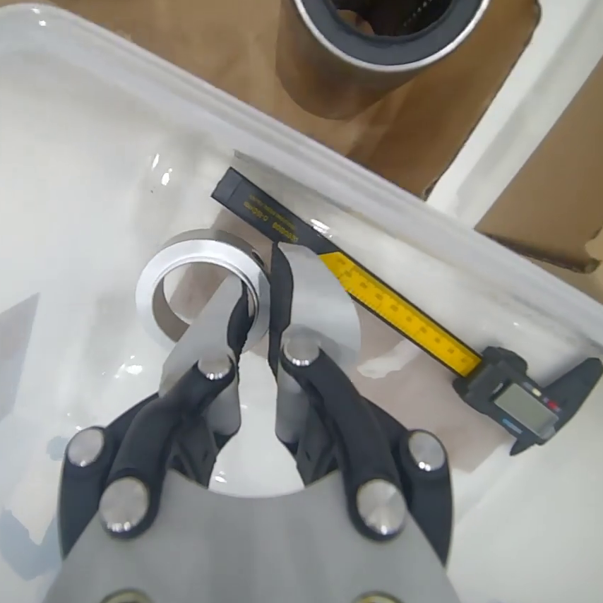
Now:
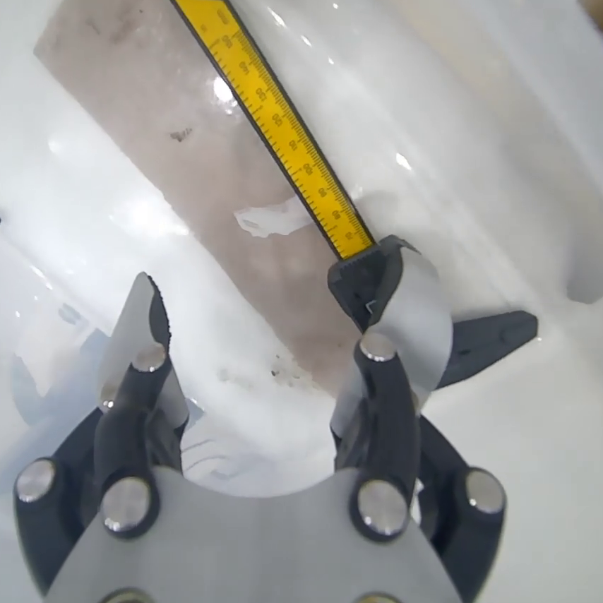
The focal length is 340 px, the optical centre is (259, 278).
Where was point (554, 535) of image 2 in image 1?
[576, 532]
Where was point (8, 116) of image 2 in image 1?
[92, 328]
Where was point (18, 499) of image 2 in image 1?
on the gripper
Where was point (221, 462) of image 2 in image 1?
hidden
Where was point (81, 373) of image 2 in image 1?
hidden
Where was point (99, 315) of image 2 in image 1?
hidden
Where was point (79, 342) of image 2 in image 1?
hidden
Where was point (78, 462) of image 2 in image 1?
on the gripper
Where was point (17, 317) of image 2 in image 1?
hidden
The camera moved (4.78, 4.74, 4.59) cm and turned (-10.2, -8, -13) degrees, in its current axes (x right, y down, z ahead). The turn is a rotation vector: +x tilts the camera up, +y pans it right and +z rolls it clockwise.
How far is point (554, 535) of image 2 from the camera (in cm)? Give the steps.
Match in image 1: (576, 532)
Lens distortion: too large to triangulate
Depth by eye ≈ 18.8 cm
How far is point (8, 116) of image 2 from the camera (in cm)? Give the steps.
Match in image 1: (92, 328)
Lens distortion: too large to triangulate
Depth by eye ≈ 14.2 cm
